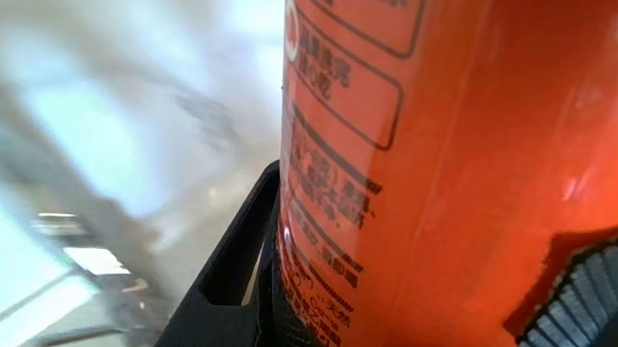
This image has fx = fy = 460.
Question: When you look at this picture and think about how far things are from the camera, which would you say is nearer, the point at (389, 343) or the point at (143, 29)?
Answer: I'd say the point at (389, 343).

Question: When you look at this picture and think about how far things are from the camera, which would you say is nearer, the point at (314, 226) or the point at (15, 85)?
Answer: I'd say the point at (314, 226).

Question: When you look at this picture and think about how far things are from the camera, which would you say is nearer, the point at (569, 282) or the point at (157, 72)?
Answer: I'd say the point at (569, 282).

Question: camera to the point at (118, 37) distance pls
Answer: About 38.6 cm from the camera.

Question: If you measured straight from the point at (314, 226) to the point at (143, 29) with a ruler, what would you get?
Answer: Around 38.6 cm, point to point.

